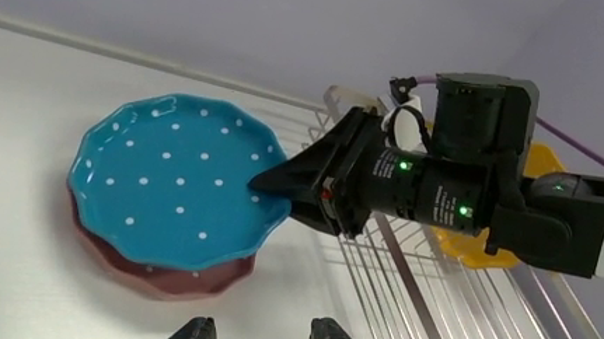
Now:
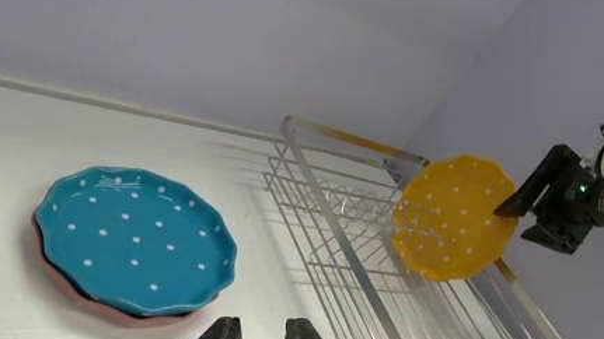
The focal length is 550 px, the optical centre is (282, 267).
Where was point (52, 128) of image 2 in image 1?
[89, 85]
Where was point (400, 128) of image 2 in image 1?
hidden
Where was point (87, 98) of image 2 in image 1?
[126, 55]
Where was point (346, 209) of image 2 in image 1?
hidden
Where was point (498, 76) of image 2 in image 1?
[559, 54]
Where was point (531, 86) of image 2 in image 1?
[595, 67]
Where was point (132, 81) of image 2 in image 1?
[173, 39]
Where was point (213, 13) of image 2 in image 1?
out of view
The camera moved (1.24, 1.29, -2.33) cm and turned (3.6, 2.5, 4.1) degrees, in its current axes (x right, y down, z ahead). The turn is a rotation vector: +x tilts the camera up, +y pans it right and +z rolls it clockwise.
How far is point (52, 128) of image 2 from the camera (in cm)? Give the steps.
Match in image 1: (89, 85)
Lens distortion: small
Corrected for the turn = (89, 85) rotated by (-3.6, -2.5, -4.1) degrees = (54, 135)
Parallax in y = 135 - 128 = 7 px, too small to triangulate
Depth ≈ 63.8 cm
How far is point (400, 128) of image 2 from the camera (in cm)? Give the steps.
Match in image 1: hidden, so can't triangulate
Depth ≈ 106.6 cm
